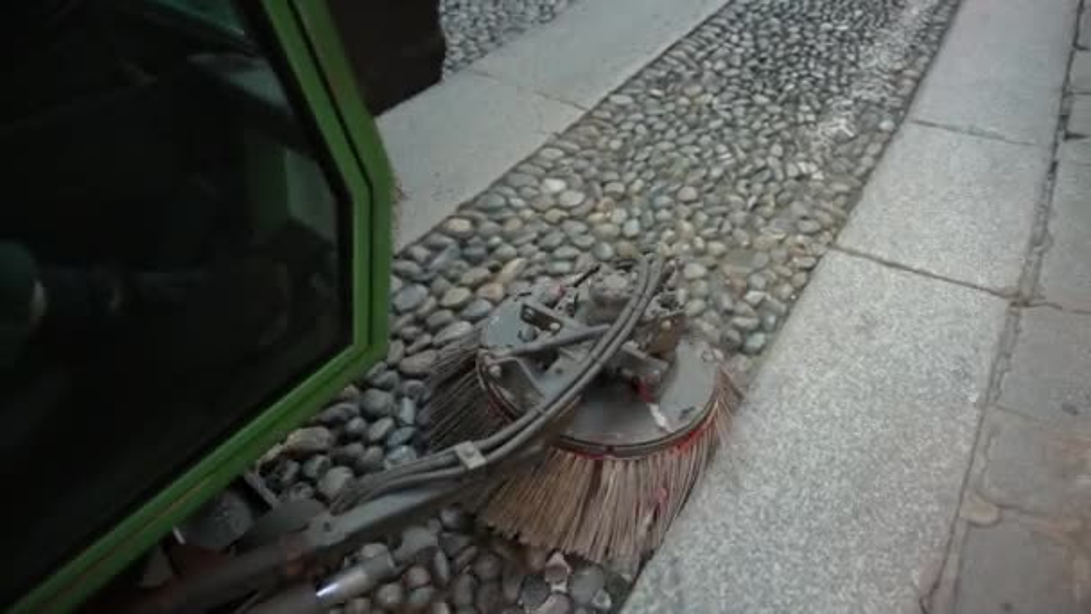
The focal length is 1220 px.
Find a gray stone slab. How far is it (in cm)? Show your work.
Pixel: (951, 205)
Edge pixels: (853, 212), (1039, 198)
Size in pixels = sqrt((1039 - 853)^2 + (212 - 198)^2) = 187 px
Physical size ≈ 59.0 cm
Depth = focal length * physical size / size in pixels = 1220 * 59.0 / 187 = 384.9 cm
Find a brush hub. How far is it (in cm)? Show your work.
Pixel: (628, 381)
Edge pixels: (483, 331), (713, 403)
Size in pixels = sqrt((713 - 483)^2 + (403 - 331)^2) = 241 px
Physical size ≈ 53.1 cm
Depth = focal length * physical size / size in pixels = 1220 * 53.1 / 241 = 268.8 cm
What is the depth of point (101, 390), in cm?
195.2
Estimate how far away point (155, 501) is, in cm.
204.9
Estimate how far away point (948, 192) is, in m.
3.930
